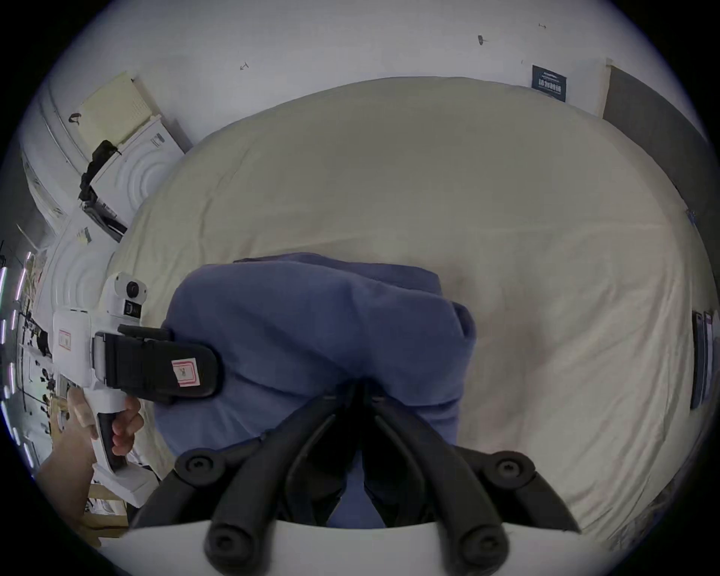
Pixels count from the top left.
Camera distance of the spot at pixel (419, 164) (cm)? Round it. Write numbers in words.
nineteen centimetres
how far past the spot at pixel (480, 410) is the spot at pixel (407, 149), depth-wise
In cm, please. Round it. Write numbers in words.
eleven centimetres
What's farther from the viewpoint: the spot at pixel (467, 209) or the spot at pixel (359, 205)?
the spot at pixel (359, 205)
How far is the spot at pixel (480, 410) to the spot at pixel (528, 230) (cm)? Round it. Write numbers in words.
fourteen centimetres
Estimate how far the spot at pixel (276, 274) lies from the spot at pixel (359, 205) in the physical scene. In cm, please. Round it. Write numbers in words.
ten centimetres
